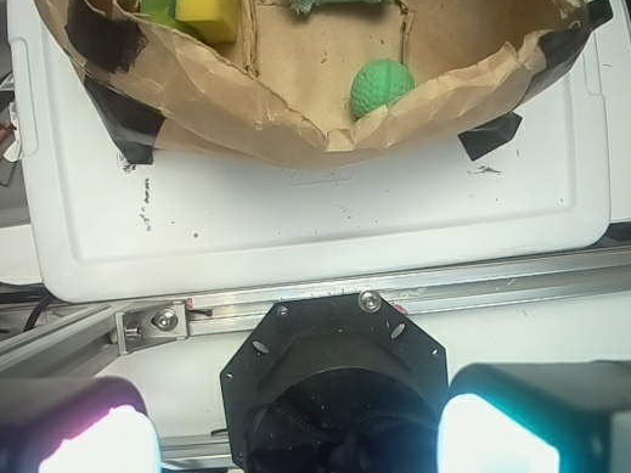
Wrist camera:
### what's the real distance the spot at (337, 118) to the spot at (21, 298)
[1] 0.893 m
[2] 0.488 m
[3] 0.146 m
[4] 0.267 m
4

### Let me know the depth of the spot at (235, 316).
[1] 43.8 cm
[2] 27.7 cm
2

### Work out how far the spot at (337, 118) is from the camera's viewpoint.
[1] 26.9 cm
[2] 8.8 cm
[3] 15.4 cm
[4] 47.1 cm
1

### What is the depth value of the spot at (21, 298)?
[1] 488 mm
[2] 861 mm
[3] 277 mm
3

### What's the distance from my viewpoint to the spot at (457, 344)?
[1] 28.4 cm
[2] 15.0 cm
1

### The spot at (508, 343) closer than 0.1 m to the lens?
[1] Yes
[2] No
2

